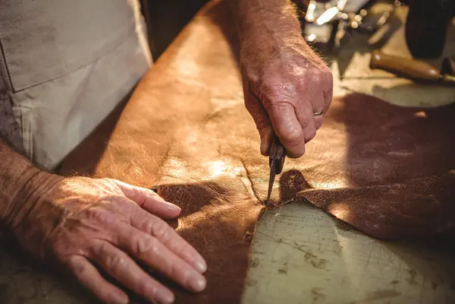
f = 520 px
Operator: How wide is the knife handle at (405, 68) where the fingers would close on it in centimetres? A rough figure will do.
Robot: 3 centimetres
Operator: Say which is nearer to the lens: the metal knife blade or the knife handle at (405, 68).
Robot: The metal knife blade
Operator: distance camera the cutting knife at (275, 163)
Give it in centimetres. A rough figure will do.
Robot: 51 centimetres
